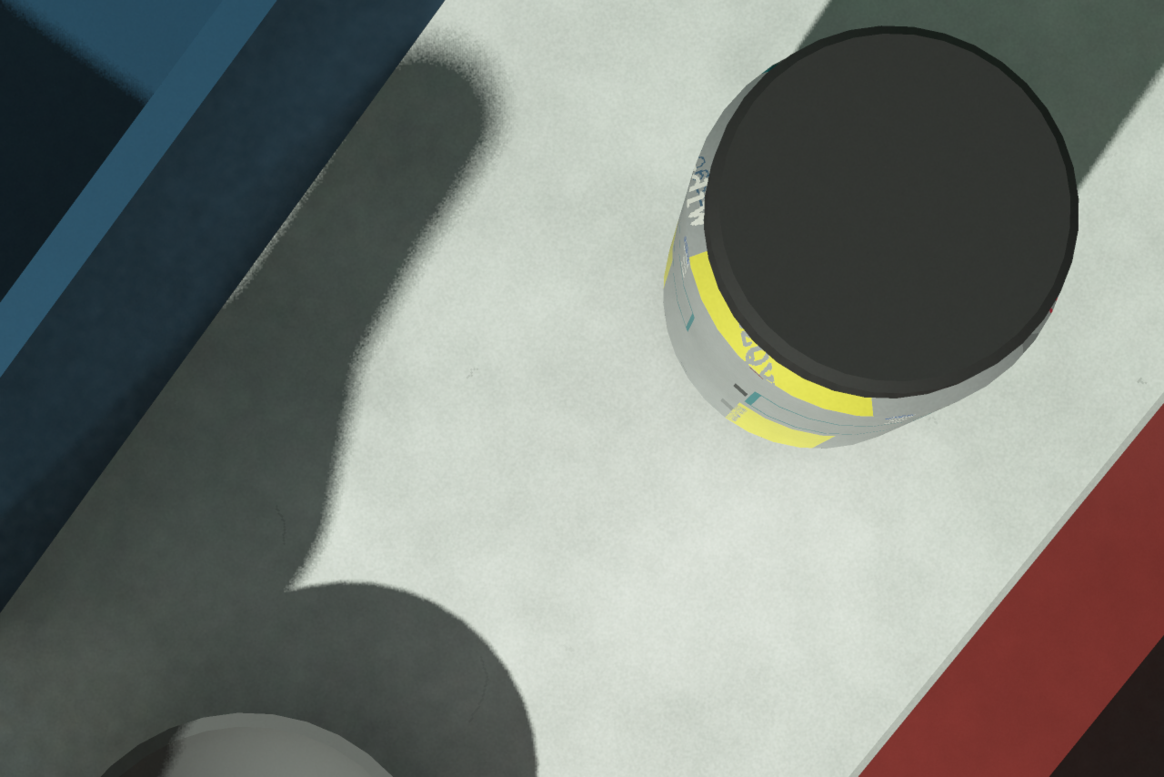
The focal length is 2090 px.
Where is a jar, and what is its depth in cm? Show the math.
Location: (868, 237)
Opposite edges: (777, 62), (949, 405)
Size in pixels = √((949 - 777)² + (405 - 62)²) = 384 px
Real size ≈ 7.2 cm
Depth = focal length × real size / size in pixels = 2090 × 7.2 / 384 = 39.2 cm
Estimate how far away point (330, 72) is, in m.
0.453
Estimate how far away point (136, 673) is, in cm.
49.3
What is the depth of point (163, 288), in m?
0.442
